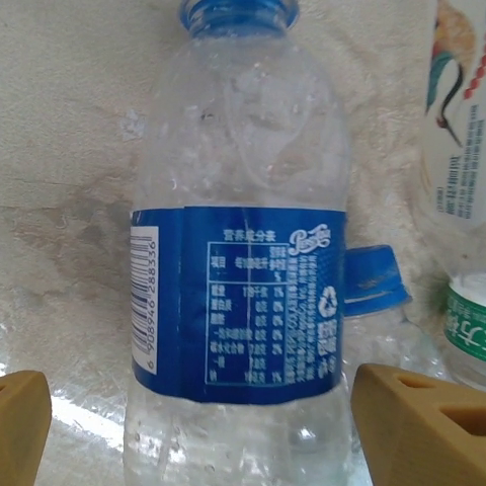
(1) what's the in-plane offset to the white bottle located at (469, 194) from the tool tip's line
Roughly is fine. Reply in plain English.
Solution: Roughly 0.09 meters to the right and 0.03 meters up.
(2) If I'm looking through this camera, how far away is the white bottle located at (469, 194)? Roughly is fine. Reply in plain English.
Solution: 0.14 meters.
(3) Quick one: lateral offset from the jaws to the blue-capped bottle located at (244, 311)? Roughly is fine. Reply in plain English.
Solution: I'd say 0.01 meters to the right.
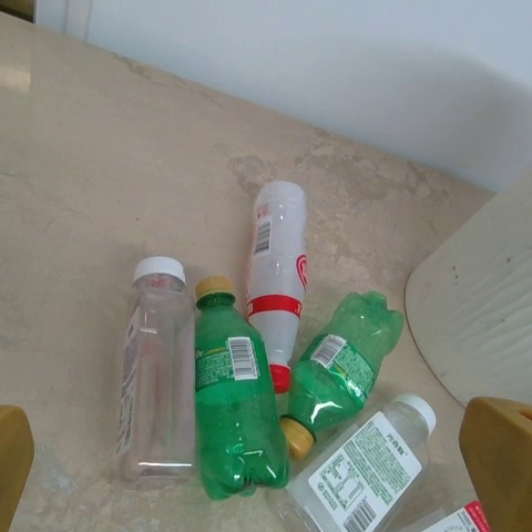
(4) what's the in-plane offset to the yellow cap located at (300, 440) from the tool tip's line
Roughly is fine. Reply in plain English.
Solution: Roughly 0.04 meters to the right and 0.18 meters down.
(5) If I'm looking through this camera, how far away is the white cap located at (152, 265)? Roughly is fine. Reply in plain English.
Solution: 0.33 meters.
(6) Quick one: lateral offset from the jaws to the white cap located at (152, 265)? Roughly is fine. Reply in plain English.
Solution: I'd say 0.07 meters to the left.
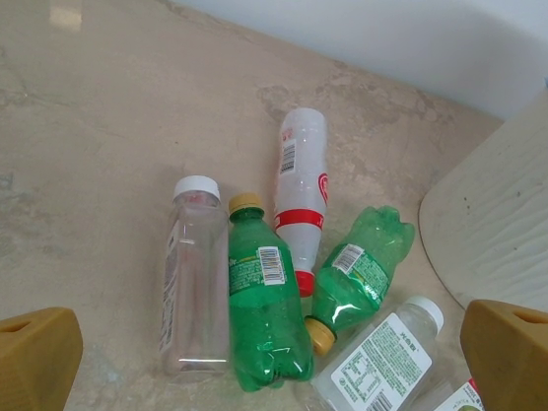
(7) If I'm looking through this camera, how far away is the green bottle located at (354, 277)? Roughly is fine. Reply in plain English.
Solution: 0.34 meters.
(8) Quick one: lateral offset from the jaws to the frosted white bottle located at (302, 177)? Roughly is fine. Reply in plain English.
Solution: I'd say 0.03 meters to the right.
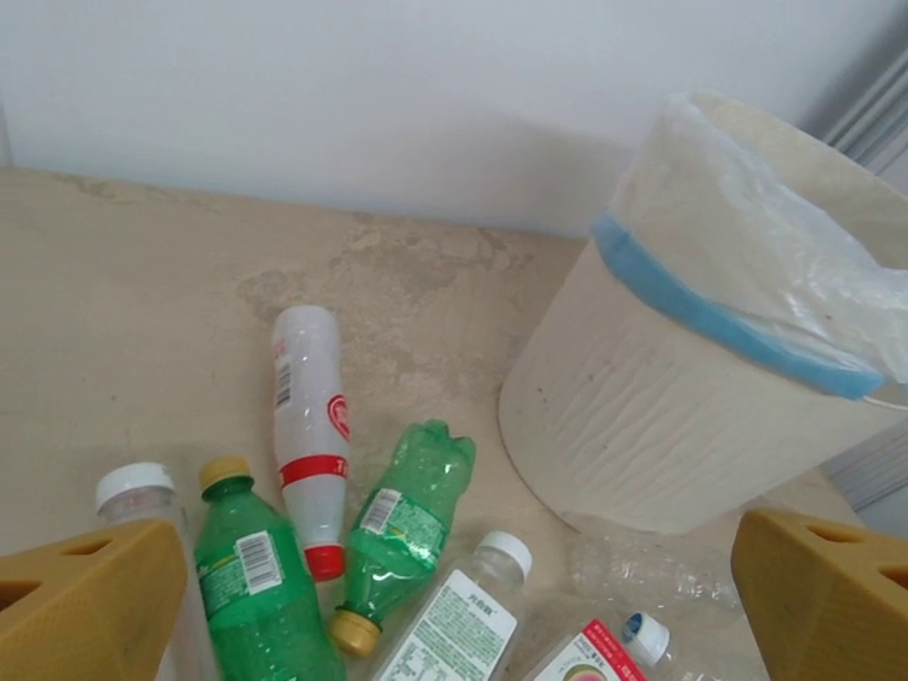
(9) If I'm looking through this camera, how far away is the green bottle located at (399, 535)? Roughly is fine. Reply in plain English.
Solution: 0.35 meters.
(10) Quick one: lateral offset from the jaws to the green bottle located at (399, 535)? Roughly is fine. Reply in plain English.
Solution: I'd say 0.03 meters to the left.
